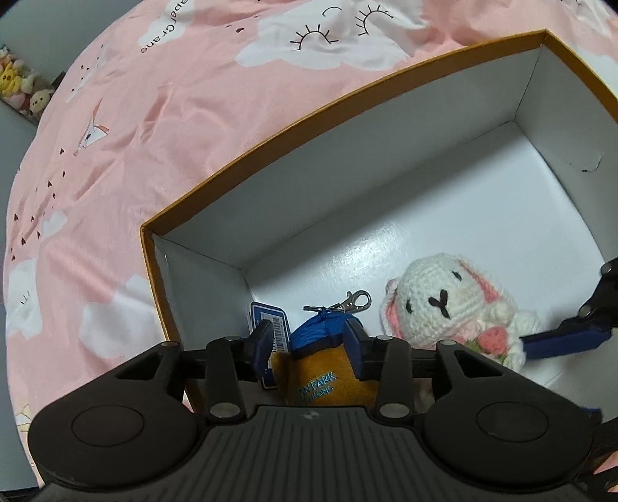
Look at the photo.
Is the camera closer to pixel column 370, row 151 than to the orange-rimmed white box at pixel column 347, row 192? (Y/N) Y
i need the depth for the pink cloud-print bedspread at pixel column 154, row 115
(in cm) About 28.3 centimetres.
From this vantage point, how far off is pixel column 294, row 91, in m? I'd estimate 0.228 metres.
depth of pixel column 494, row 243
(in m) Approximately 0.189 metres.
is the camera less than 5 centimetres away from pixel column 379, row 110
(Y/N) N
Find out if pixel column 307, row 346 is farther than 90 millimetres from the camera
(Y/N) Y
